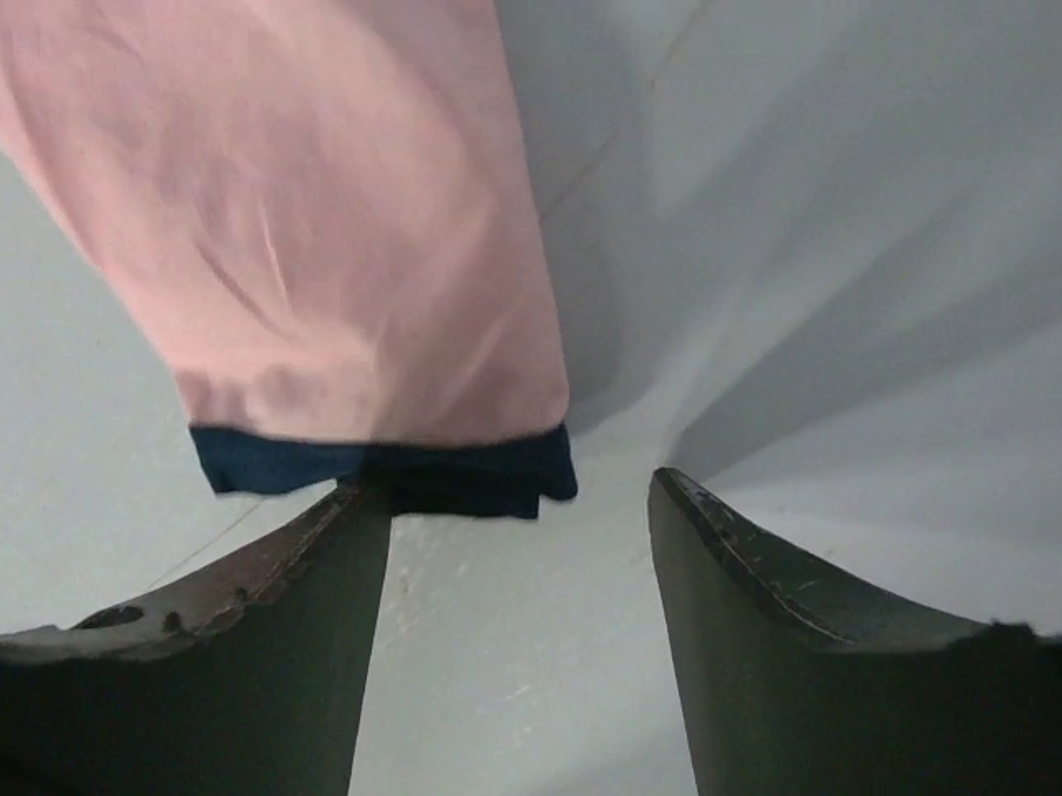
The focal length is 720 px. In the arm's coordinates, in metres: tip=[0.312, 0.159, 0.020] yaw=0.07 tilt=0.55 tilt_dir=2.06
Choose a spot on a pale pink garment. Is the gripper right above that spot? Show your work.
Pale pink garment: at (264, 148)
Going straight down, the gripper lands at: (519, 483)
Offset right in the picture ≈ -0.037 m
Offset up in the picture ≈ 0.067 m
Picture right, in the arm's axes = (cos(yaw), sin(yaw)) = (cos(0.07), sin(0.07)) = (0.998, 0.070)
Picture up, in the arm's axes = (-sin(yaw), cos(yaw)) = (-0.070, 0.998)
Move = offset right × picture right + offset up × picture up = -0.037 × (0.998, 0.070) + 0.067 × (-0.070, 0.998) = (-0.042, 0.064) m
New position = tip + move = (0.312, 0.159) + (-0.042, 0.064) = (0.270, 0.223) m
Length of the move = √((-0.042)² + 0.064²) = 0.077 m
Lined up (within 0.02 m)? 0.077 ≥ 0.02, so no
